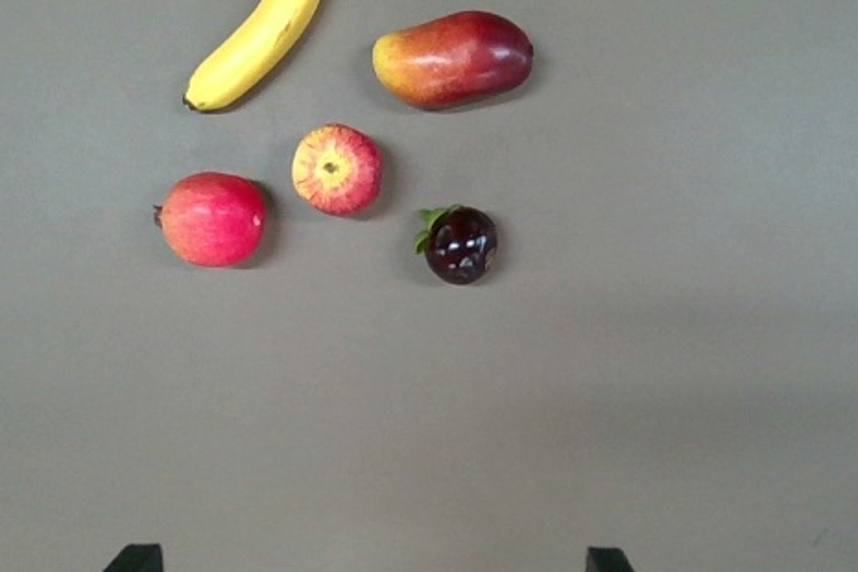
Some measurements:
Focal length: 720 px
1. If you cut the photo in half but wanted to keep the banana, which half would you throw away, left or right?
Right
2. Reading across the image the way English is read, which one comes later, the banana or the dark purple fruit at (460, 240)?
The dark purple fruit
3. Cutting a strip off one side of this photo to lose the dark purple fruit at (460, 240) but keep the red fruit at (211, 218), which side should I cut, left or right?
Right
